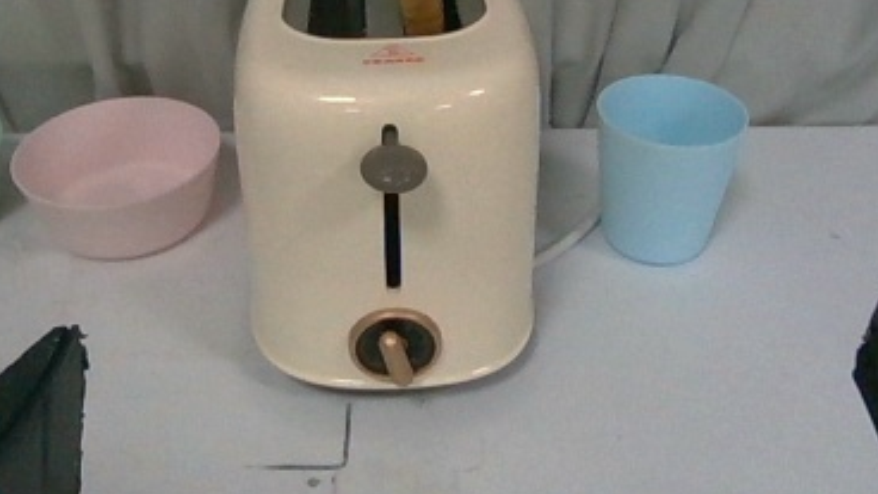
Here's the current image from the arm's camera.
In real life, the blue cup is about four inches long.
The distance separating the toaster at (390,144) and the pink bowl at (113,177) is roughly eleven inches.
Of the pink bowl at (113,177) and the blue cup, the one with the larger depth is the pink bowl.
